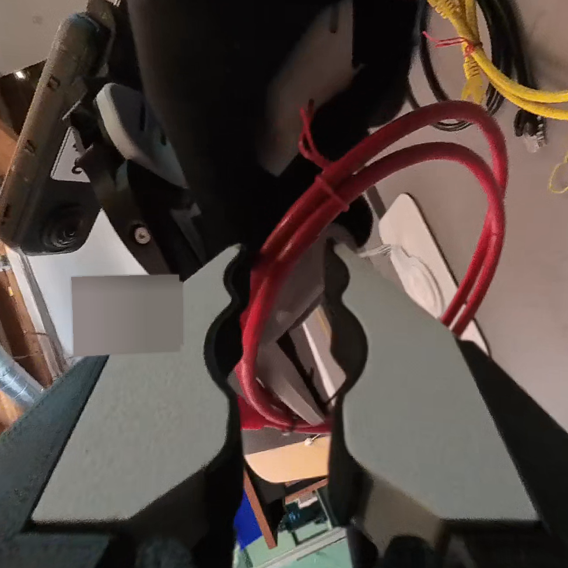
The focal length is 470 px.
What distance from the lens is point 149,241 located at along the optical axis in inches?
6.60

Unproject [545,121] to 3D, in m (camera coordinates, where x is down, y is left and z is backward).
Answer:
(-0.105, -0.170, -0.305)

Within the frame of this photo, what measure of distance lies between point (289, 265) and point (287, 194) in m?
0.03

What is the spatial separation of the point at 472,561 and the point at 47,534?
0.179ft

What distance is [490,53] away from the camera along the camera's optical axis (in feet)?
1.08

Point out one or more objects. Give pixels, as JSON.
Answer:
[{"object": "black cord", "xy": [502, 51]}, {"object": "red cord", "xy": [494, 223]}]

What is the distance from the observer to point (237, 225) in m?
0.17

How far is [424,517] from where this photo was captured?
6.2 cm

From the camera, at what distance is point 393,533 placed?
6.6 cm

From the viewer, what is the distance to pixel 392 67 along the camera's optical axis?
0.539ft

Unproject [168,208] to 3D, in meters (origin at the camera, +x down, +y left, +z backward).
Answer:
(-0.028, 0.043, -0.176)

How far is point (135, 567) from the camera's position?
63 millimetres

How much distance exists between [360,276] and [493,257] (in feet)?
0.32

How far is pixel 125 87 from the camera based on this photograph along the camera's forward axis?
0.19 meters
